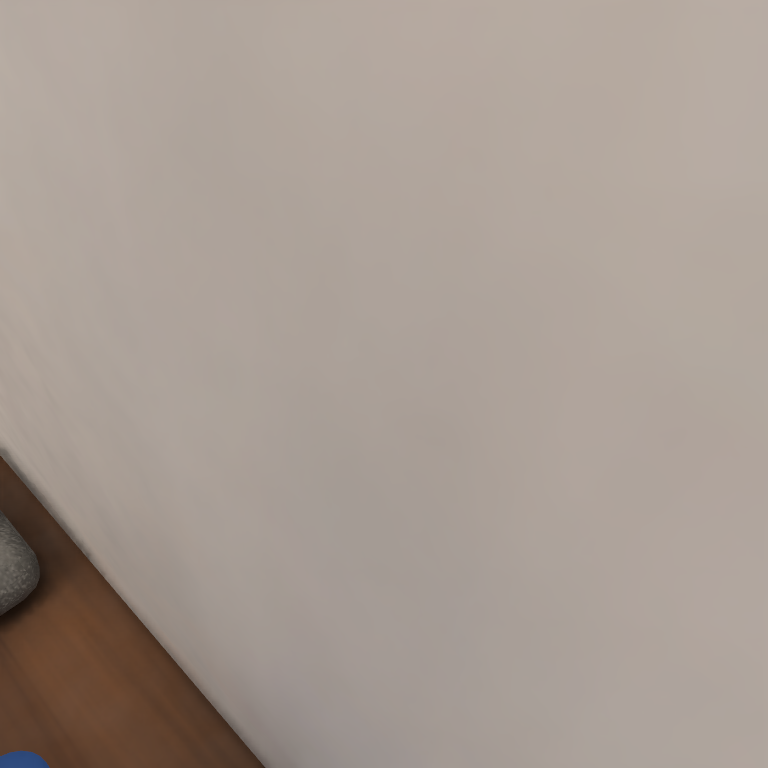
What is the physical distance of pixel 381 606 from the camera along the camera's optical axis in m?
0.17

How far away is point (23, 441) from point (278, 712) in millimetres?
283

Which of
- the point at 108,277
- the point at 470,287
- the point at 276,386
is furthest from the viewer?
the point at 108,277

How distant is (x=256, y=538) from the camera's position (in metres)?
0.22

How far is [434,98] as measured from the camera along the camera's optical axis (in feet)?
0.27

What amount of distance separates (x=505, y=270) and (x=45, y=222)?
175 mm

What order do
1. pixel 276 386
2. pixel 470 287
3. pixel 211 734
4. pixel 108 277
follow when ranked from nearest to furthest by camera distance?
pixel 470 287
pixel 276 386
pixel 108 277
pixel 211 734

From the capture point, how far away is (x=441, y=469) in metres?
0.12

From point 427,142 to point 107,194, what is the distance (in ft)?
0.36

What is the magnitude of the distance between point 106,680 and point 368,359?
18.59 inches

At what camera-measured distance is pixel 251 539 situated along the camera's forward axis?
22.3 cm

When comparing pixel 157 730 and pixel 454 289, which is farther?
pixel 157 730

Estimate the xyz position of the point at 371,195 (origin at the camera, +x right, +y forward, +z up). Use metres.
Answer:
(-0.002, 0.100, 0.028)

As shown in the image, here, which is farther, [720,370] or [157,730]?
[157,730]

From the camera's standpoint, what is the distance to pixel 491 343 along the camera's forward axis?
9.7cm

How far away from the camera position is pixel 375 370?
0.400 ft

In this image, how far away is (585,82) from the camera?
69mm

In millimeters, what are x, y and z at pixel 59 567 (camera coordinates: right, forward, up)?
(-268, 552, -152)

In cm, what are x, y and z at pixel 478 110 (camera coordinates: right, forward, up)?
(1.1, 7.9, 3.2)

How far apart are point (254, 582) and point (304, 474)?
0.322 feet

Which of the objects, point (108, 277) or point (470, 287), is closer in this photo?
point (470, 287)

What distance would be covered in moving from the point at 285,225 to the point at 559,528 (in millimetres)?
70

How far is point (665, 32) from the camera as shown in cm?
6.1
